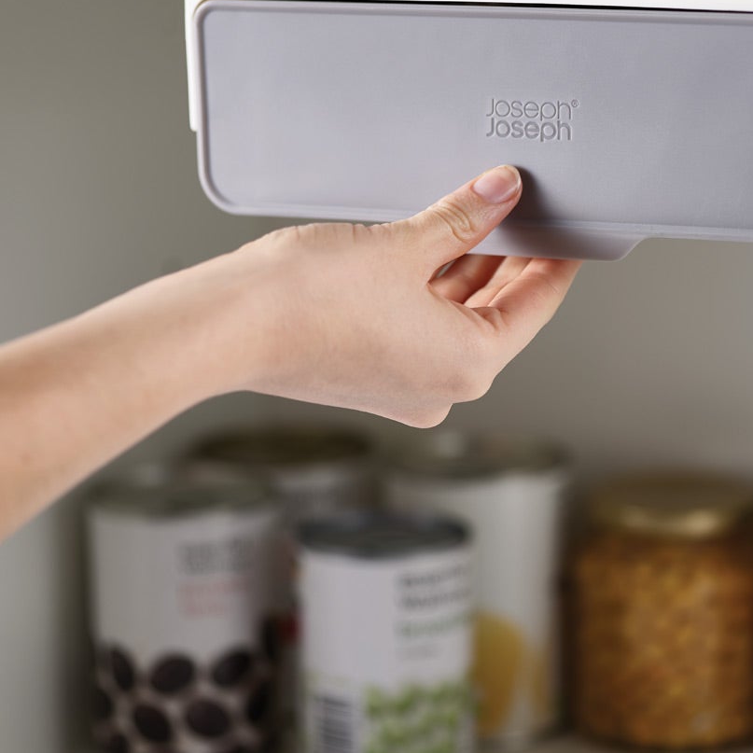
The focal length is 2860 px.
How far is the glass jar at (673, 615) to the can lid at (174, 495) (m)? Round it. ~0.21m
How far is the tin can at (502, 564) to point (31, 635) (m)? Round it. ~0.19m
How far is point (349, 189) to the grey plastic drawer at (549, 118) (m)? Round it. ~0.07m
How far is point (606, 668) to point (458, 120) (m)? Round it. ~0.34m
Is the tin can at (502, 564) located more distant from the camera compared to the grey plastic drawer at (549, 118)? Yep
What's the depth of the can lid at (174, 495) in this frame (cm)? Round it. ~117cm
